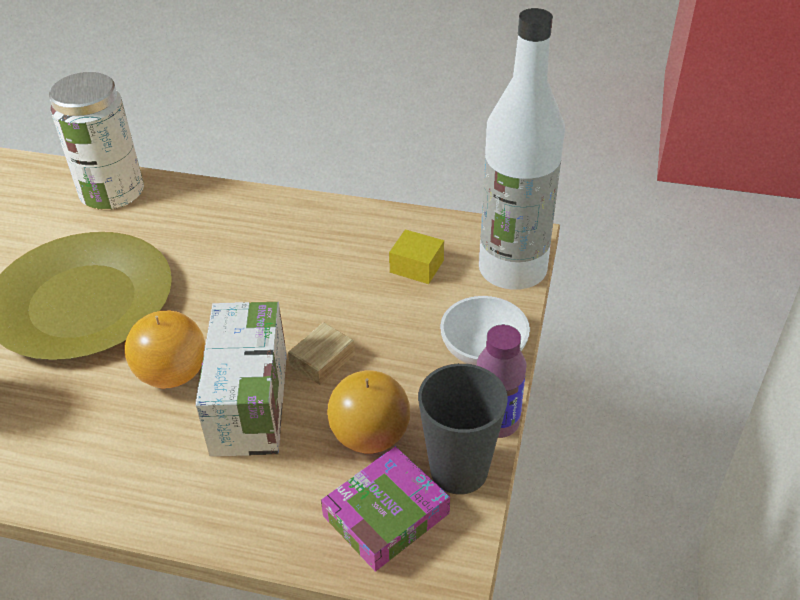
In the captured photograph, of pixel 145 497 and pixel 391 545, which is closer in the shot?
pixel 391 545

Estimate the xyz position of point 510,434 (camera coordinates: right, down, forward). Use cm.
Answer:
(10.3, 12.6, 87.0)

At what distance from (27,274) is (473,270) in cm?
49.3

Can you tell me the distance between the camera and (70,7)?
2813 millimetres

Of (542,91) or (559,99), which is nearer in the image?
(542,91)

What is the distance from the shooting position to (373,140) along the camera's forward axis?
7.504ft

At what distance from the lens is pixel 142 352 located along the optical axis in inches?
34.37

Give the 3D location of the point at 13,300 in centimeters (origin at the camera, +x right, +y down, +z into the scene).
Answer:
(-41.5, 0.1, 99.8)

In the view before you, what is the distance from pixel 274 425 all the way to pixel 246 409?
37 millimetres

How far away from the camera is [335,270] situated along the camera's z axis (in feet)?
3.404

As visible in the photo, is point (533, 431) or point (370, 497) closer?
point (370, 497)

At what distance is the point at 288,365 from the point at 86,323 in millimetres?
226

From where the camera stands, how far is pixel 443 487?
2.705ft

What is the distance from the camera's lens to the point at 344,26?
8.855 feet

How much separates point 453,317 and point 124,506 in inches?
14.38

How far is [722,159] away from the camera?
2.067 m

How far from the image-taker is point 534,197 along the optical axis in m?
0.923
